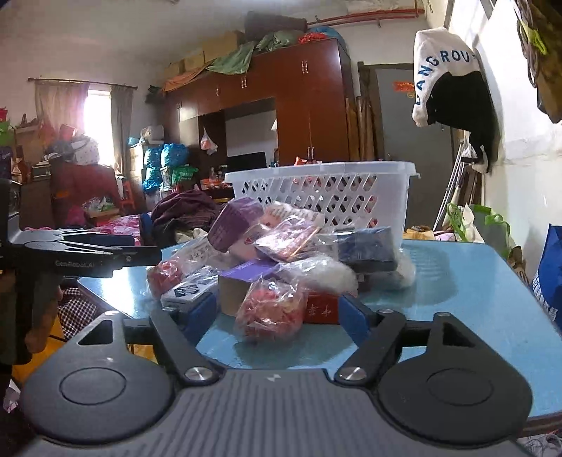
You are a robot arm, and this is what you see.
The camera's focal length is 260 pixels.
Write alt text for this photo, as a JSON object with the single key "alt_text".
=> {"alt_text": "A black gripper in front of a pile of packaged items on a blue table, with a white basket behind them in a cluttered room."}
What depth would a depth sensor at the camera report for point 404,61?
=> 230 centimetres
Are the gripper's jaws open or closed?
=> The gripper is open, with a wide gap between its two black fingers.
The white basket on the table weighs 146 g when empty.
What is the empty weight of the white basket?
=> 146 g
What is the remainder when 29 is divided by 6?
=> 5
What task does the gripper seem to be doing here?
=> It seems to be picking packaged items from a pile on a table, perhaps to move them into a basket.
